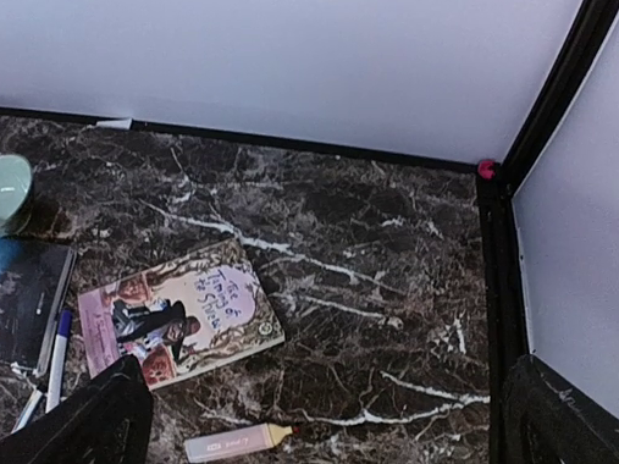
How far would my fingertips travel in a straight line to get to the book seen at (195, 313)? roughly 0.337 m
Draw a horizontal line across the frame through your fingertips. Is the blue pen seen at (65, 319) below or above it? above
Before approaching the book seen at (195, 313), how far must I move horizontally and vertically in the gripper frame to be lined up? 0.133 m to the left, 0.204 m down
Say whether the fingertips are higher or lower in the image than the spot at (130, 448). higher
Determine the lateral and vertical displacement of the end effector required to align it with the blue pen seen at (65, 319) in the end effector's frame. 0.282 m to the left, 0.209 m down
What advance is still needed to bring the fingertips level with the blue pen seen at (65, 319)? roughly 0.207 m
